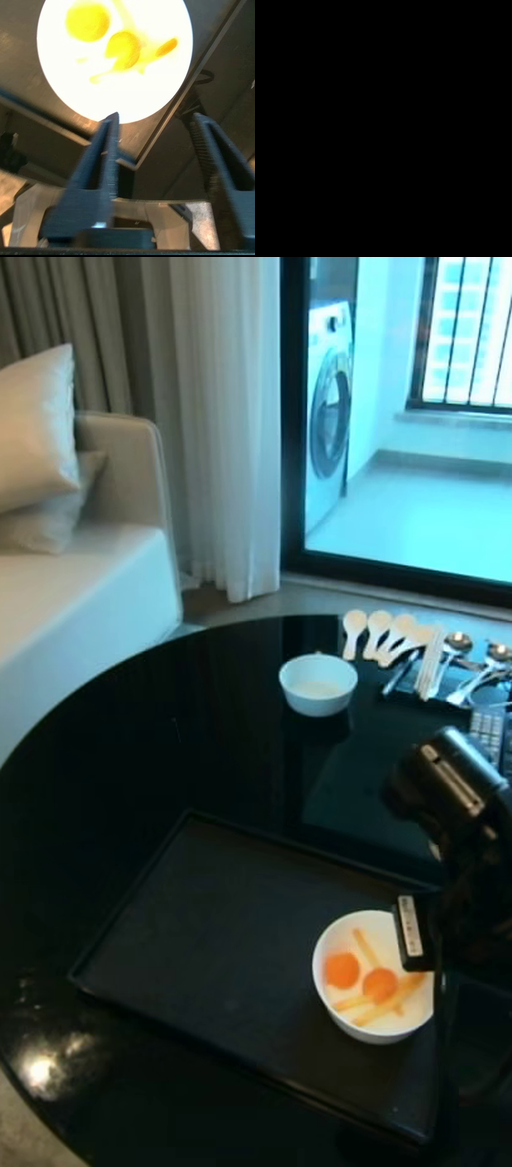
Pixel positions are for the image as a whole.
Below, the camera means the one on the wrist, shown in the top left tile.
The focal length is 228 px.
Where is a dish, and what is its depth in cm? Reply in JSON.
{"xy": [114, 92], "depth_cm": 21.8}
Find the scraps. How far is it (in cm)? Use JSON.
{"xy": [121, 45], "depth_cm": 20.8}
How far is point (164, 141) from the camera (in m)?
0.255
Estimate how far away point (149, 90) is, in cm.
20.8
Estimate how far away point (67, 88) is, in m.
0.206
